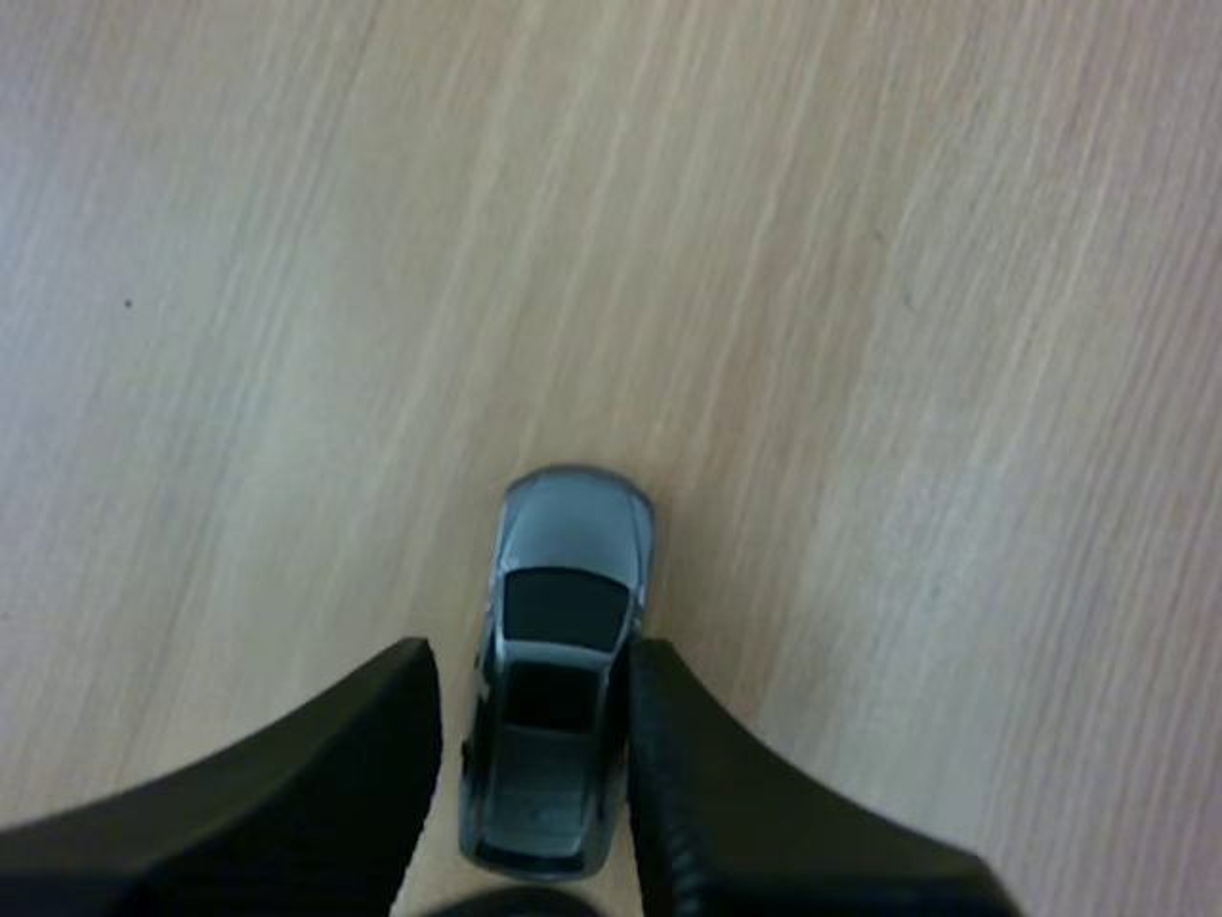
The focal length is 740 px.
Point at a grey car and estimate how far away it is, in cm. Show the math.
Location: (575, 535)
Endpoints: (529, 877), (580, 467)
Size in pixels = √((580 - 529)² + (877 - 467)²) = 413 px
True size ≈ 6.7 cm
Distance = focal length · true size / size in pixels = 740 · 6.7 / 413 = 12.0 cm
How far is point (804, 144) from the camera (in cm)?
13.8
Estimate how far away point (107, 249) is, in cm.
14.1
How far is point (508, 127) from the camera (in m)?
0.140
